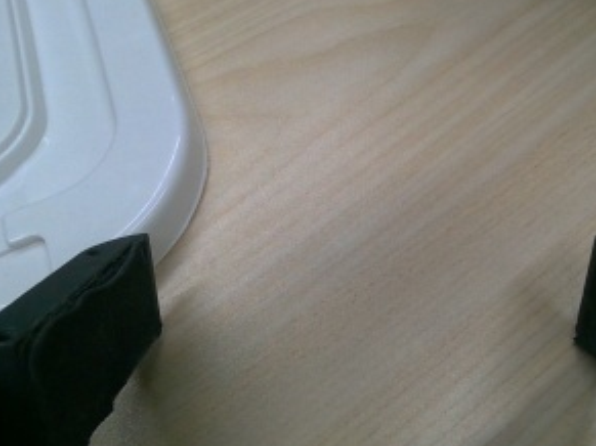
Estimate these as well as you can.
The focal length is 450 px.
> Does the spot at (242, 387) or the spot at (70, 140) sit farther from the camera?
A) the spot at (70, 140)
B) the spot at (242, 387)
A
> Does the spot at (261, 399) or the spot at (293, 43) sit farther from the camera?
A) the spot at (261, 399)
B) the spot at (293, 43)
B
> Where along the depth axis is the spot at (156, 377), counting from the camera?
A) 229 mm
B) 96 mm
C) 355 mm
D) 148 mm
B
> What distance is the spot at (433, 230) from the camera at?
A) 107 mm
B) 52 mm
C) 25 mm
A
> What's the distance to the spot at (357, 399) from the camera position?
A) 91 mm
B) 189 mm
A
